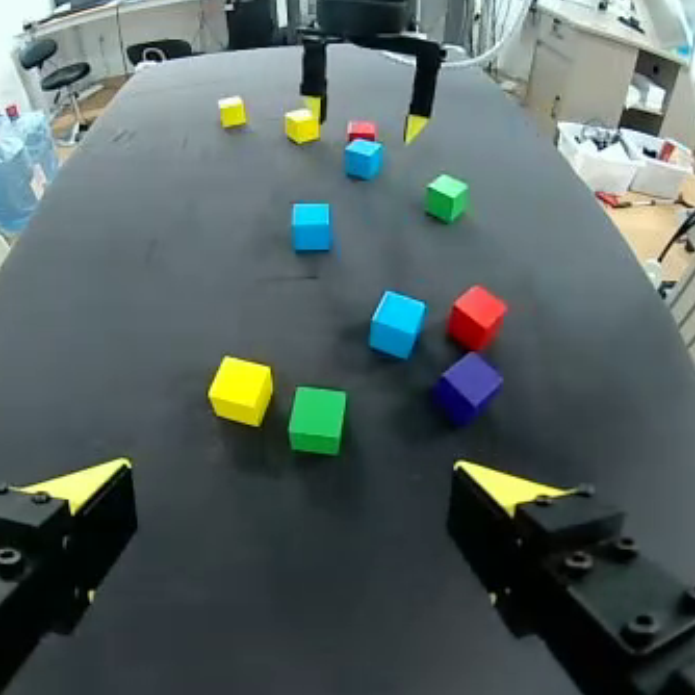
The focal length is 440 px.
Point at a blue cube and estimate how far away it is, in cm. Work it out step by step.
Location: (398, 321)
Edges: (385, 353), (406, 297)
Apparent span = √((406 - 385)² + (353 - 297)²) = 60 px
Real span ≈ 4.2 cm
Depth = focal length · real span / apparent span = 440 · 4.2 / 60 = 30.8 cm
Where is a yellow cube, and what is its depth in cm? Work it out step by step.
Location: (240, 392)
Edges: (213, 383), (269, 399)
Apparent span = √((269 - 213)² + (399 - 383)²) = 58 px
Real span ≈ 3.6 cm
Depth = focal length · real span / apparent span = 440 · 3.6 / 58 = 27.3 cm
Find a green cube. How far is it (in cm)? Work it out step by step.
Location: (319, 408)
Edges: (312, 453), (320, 389)
Apparent span = √((320 - 312)² + (453 - 389)²) = 64 px
Real span ≈ 3.9 cm
Depth = focal length · real span / apparent span = 440 · 3.9 / 64 = 26.8 cm
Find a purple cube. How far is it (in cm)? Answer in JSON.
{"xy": [471, 381], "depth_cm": 25.3}
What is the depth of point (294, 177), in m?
0.458
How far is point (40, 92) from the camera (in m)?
2.333
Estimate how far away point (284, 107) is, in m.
0.583
